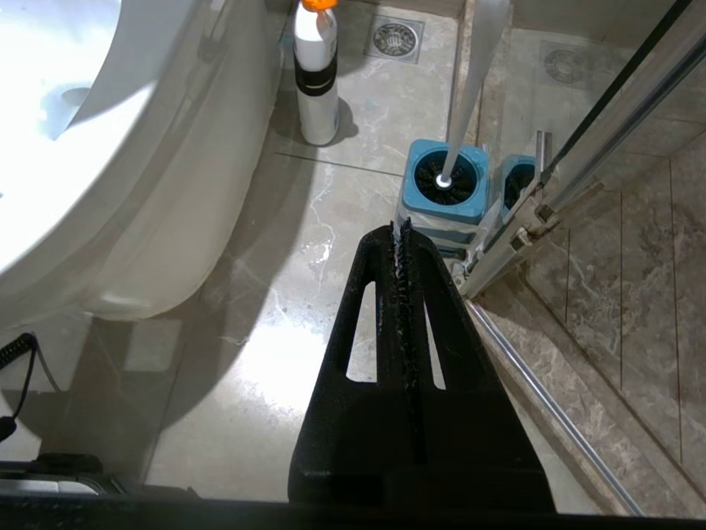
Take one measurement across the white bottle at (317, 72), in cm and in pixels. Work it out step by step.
Actual size ≈ 5.5 cm
Edge pixels: (295, 73), (337, 72)
Apparent size = √((337 - 295)² + (73 - 72)²) = 42 px
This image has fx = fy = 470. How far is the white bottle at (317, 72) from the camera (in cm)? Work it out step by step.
Distance from the camera = focal length · actual size / apparent size = 470 · 5.5 / 42 = 61.5 cm
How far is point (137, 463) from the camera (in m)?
0.602
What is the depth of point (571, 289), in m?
0.675
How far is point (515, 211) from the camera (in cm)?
45.2
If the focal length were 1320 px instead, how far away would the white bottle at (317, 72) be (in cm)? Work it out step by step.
Distance from the camera = focal length · actual size / apparent size = 1320 · 5.5 / 42 = 172.9 cm
